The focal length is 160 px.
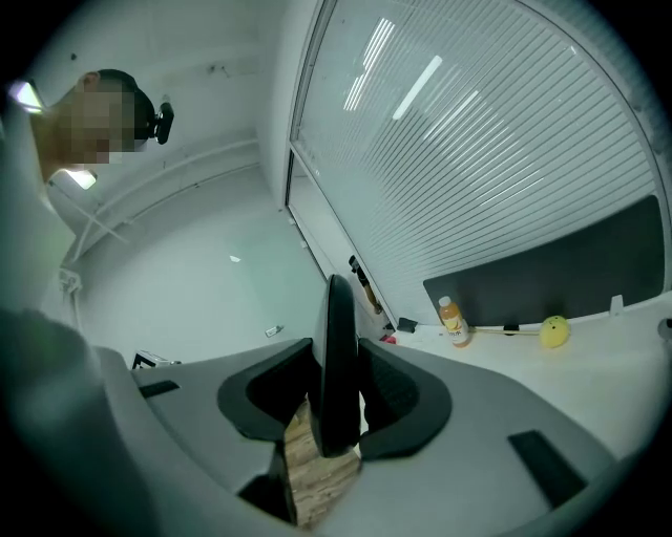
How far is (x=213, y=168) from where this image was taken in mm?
1635

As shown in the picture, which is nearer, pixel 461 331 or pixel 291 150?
pixel 461 331

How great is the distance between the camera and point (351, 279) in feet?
7.003

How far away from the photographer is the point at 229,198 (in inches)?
69.30

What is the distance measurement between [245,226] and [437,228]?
1944mm

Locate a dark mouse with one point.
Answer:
(338, 367)

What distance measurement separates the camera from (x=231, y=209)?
1.736 meters

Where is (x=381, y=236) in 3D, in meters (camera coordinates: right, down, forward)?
(0.214, -0.139, 0.745)

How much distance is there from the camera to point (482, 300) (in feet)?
1.338

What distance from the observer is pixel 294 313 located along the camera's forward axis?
1.646 metres

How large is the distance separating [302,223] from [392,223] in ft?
4.975

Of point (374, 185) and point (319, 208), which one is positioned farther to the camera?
point (319, 208)

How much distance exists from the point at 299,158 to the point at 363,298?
177.8 centimetres

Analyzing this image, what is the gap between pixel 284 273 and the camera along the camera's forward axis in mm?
1710

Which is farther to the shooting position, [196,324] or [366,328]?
[366,328]

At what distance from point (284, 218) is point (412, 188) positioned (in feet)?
5.450

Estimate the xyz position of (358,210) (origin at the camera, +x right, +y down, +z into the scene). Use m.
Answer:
(0.111, -0.288, 0.804)

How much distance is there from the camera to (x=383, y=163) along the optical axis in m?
0.543
